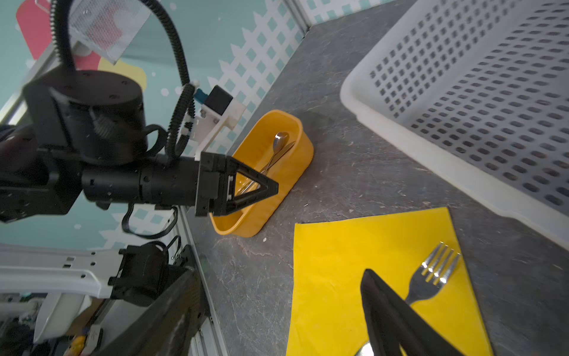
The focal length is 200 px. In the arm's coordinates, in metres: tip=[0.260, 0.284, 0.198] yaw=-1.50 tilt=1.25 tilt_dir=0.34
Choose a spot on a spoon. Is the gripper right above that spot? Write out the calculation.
Spoon: at (281, 137)
Going straight down, the gripper lands at: (389, 317)
Gap right in the image ~ -0.117 m
Gap up in the image ~ 0.320 m
Image right, in the arm's axes = (cos(yaw), sin(yaw)) = (cos(-1.50), sin(-1.50)) = (0.071, -0.997)
Image up, in the arm's axes = (-sin(yaw), cos(yaw)) = (0.997, 0.071)
Move = gap right * image right + gap up * image up = -0.117 * (0.071, -0.997) + 0.320 * (0.997, 0.071) = (0.311, 0.139) m
Goal = tip + move = (0.260, 0.284) + (0.311, 0.139) = (0.571, 0.423) m
Distance to move = sqrt(0.311**2 + 0.139**2) = 0.341 m
Lined up (within 0.02 m)? 0.341 >= 0.02, so no
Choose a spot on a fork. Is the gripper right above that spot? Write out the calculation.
Fork: at (427, 279)
Going straight down, the gripper lands at: (389, 317)
Gap right in the image ~ 0.047 m
Gap up in the image ~ 0.026 m
Image right, in the arm's axes = (cos(yaw), sin(yaw)) = (cos(-1.50), sin(-1.50)) = (0.071, -0.997)
Image up, in the arm's axes = (-sin(yaw), cos(yaw)) = (0.997, 0.071)
Move = gap right * image right + gap up * image up = 0.047 * (0.071, -0.997) + 0.026 * (0.997, 0.071) = (0.029, -0.045) m
Goal = tip + move = (0.260, 0.284) + (0.029, -0.045) = (0.289, 0.239) m
Distance to move = sqrt(0.029**2 + (-0.045)**2) = 0.054 m
Lined up (within 0.02 m)? 0.054 >= 0.02, so no
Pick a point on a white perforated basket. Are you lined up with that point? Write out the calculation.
White perforated basket: at (459, 87)
Going straight down, the gripper lands at: (389, 317)
Gap right in the image ~ 0.168 m
Gap up in the image ~ 0.222 m
Image right, in the arm's axes = (cos(yaw), sin(yaw)) = (cos(-1.50), sin(-1.50)) = (0.071, -0.997)
Image up, in the arm's axes = (-sin(yaw), cos(yaw)) = (0.997, 0.071)
Move = gap right * image right + gap up * image up = 0.168 * (0.071, -0.997) + 0.222 * (0.997, 0.071) = (0.233, -0.152) m
Goal = tip + move = (0.260, 0.284) + (0.233, -0.152) = (0.493, 0.132) m
Distance to move = sqrt(0.233**2 + (-0.152)**2) = 0.278 m
Lined up (within 0.02 m)? 0.278 >= 0.02, so no
